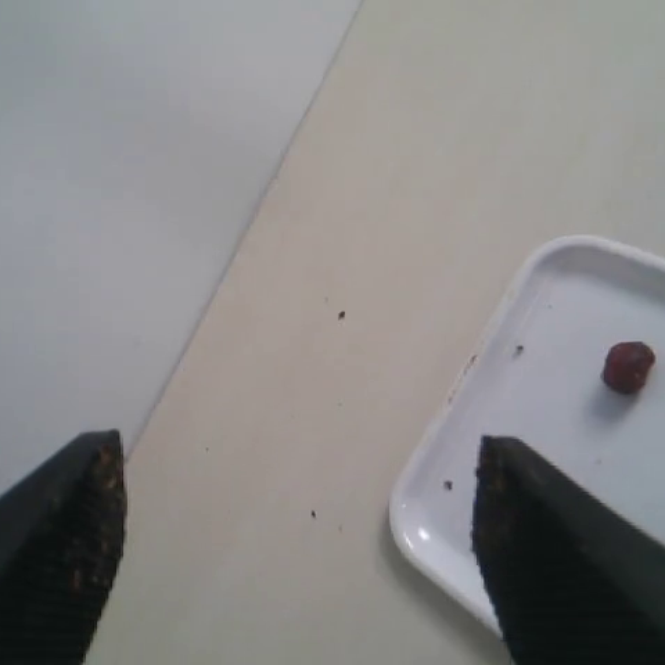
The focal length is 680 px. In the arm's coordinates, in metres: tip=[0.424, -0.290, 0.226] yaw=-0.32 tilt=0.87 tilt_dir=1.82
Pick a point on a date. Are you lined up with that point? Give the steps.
Date: pixel (626, 366)
Going straight down, the gripper lands at: (588, 522)
Offset right in the picture ≈ 0.029 m
Offset up in the picture ≈ 0.066 m
Picture right, in the arm's axes = (cos(yaw), sin(yaw)) = (cos(-0.32), sin(-0.32)) = (0.949, -0.315)
Picture up, in the arm's axes = (-sin(yaw), cos(yaw)) = (0.315, 0.949)
Move = offset right × picture right + offset up × picture up = 0.029 × (0.949, -0.315) + 0.066 × (0.315, 0.949) = (0.048, 0.053) m
New position = tip + move = (0.424, -0.290) + (0.048, 0.053) = (0.472, -0.237) m
Length of the move = √(0.048² + 0.053²) = 0.072 m
Lined up (within 0.02 m)? 0.072 ≥ 0.02, so no
